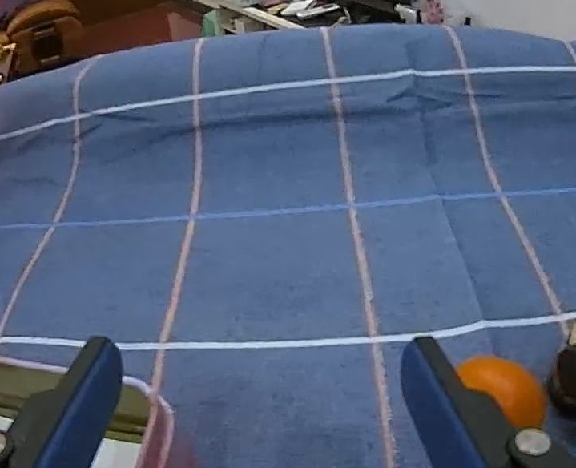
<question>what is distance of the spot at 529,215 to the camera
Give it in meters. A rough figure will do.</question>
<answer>0.25</answer>
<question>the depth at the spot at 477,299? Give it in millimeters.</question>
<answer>211</answer>
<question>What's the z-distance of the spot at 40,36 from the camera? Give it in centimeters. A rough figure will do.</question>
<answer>261</answer>
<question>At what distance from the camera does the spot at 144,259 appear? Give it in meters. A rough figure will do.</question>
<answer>0.25</answer>
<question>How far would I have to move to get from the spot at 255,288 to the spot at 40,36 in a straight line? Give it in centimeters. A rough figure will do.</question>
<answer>310</answer>
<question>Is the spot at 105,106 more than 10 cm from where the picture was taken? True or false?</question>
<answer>true</answer>
